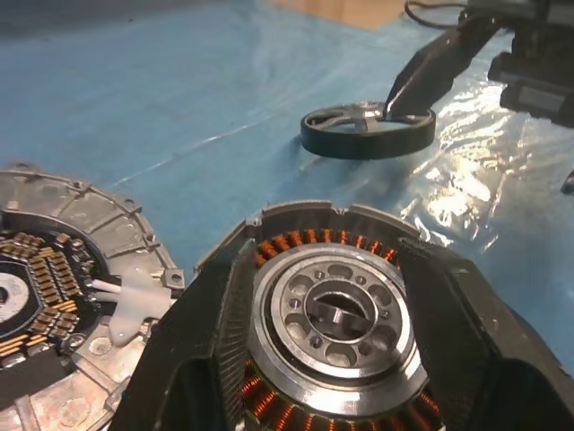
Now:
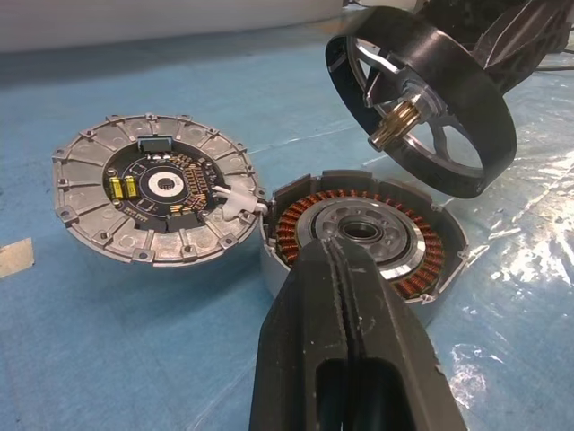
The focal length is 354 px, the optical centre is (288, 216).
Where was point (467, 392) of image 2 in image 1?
out of view
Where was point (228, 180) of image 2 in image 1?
[115, 268]
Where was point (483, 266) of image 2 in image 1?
hidden
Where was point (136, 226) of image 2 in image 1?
out of view
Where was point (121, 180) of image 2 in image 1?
out of view
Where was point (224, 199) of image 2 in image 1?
[111, 305]
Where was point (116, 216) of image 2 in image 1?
out of view
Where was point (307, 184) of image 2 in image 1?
[243, 233]
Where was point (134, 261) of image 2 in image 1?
out of view
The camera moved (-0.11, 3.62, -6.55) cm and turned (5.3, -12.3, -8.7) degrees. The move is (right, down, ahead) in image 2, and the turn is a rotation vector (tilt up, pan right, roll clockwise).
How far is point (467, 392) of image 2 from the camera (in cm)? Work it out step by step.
In image 1: out of view, so can't triangulate
Depth ~ 14.1 cm
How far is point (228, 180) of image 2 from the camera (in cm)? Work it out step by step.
In image 1: (115, 268)
Lens distortion: small
With the camera's turn undone = (115, 268) rotated by (-5.3, 12.3, 8.7) degrees = (192, 277)
Shift in y = 277 - 180 = 97 px
Pixels from centre = 277 - 216 = 61 px
Depth = (focal length * move down - pixels from centre * move ahead) / shift = (354 * 3.62 - 61 * (-6.55)) / 97 = (1281.48 - (-399.55)) / 97 = 1681.03 / 97 = 17.3 cm
